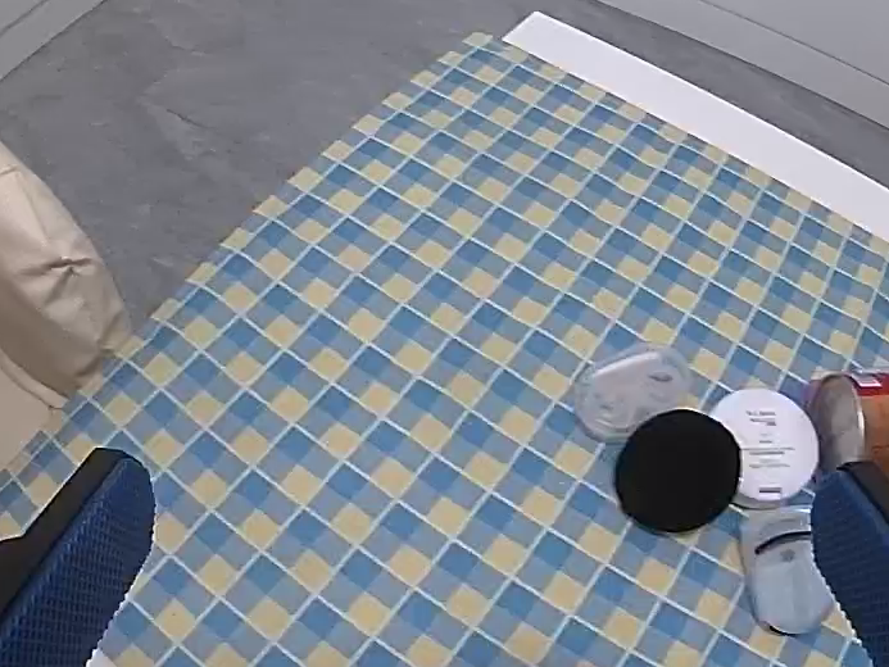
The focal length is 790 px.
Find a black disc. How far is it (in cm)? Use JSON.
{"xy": [681, 464], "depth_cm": 31.3}
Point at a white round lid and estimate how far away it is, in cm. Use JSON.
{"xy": [781, 453], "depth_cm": 32.2}
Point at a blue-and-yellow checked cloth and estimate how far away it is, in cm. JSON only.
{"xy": [397, 598], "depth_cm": 28.9}
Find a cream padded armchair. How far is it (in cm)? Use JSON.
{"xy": [5, 308], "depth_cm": 33.4}
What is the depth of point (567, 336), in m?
0.371
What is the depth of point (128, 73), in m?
1.135
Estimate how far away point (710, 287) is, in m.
0.396
